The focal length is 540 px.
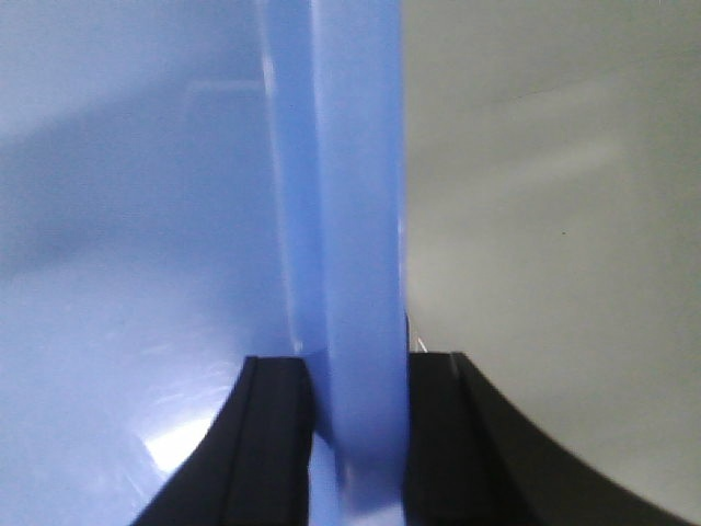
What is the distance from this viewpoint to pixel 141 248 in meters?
0.152

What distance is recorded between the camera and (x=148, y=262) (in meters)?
0.153

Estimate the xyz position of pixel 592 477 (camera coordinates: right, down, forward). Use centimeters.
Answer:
(3.1, 3.0, 7.0)

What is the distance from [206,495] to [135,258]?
0.315ft

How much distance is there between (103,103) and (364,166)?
0.095 meters

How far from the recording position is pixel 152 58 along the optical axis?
14.3 centimetres

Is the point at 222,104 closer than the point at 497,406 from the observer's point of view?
No

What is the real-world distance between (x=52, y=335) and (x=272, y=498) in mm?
113

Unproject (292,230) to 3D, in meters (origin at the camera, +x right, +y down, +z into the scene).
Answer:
(-0.016, -0.004, 0.148)

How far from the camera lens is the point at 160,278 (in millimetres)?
153

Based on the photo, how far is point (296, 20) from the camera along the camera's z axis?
137 millimetres

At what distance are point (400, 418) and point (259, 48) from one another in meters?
0.101

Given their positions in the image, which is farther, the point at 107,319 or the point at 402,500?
the point at 107,319

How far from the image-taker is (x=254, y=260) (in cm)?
15.3

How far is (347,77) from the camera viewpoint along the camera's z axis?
0.267 ft

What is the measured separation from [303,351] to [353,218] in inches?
2.62

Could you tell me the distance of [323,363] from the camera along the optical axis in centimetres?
9.7

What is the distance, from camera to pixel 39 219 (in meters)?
0.152

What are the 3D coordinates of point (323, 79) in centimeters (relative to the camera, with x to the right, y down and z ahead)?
(-0.4, -2.5, 8.2)

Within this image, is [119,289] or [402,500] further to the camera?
[119,289]
